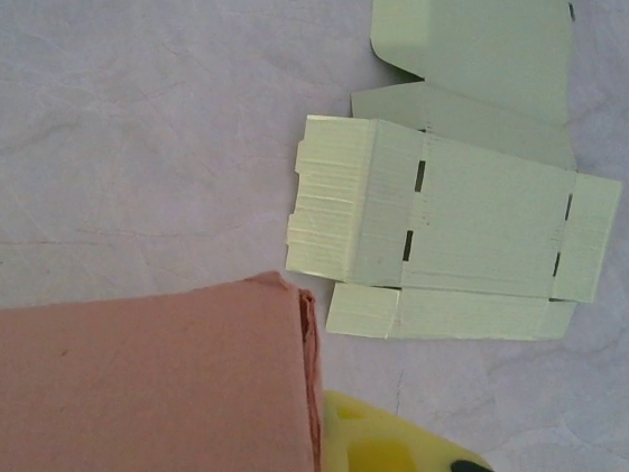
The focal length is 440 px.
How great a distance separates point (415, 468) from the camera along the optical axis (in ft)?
0.206

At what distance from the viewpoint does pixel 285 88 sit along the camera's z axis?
0.279 meters

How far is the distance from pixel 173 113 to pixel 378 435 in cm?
22.4

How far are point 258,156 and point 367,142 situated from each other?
2.59 inches

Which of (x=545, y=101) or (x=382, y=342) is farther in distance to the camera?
(x=545, y=101)

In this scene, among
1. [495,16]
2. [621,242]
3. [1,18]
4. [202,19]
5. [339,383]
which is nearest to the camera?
[1,18]

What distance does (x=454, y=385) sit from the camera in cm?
33.0

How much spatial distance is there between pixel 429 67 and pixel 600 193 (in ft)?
0.581

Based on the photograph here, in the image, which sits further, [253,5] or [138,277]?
[253,5]

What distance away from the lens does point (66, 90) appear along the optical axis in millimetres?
225

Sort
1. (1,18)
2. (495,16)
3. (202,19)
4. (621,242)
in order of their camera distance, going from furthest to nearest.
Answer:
(621,242) > (495,16) > (202,19) > (1,18)

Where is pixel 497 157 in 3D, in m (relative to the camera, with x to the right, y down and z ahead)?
(0.126, -0.054, 0.310)

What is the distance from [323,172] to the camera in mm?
268

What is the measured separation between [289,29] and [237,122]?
0.072 metres

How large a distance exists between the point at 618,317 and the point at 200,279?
389 mm

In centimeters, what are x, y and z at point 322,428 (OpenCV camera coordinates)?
(0.1, 3.2, 7.2)

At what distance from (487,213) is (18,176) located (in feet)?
0.938

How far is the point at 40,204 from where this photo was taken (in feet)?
0.715

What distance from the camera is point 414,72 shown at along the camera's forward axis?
0.976 feet

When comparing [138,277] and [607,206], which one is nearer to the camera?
[138,277]

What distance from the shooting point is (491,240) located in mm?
317

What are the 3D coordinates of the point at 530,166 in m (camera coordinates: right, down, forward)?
(0.156, -0.050, 0.325)

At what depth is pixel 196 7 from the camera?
0.843 ft
